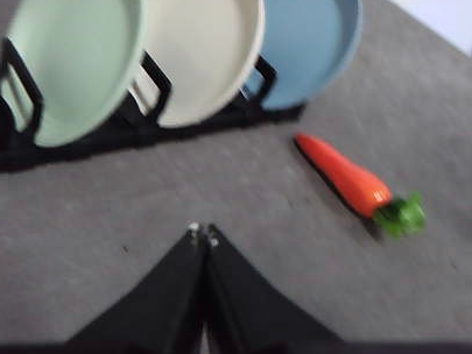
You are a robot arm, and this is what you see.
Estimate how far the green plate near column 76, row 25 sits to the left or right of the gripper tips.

12.7 cm to the left

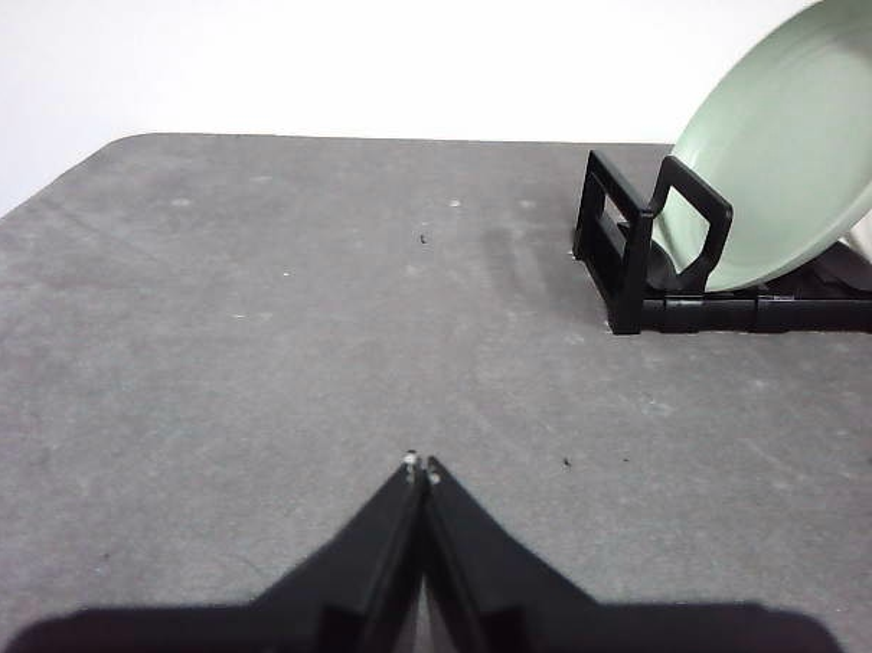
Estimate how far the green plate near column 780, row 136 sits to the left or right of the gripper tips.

23.4 cm to the right

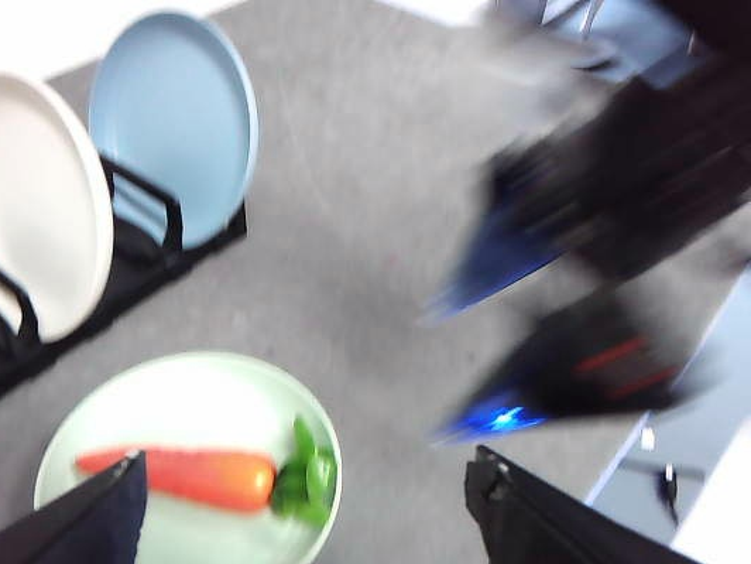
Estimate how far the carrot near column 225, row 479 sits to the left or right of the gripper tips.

5.5 cm to the left

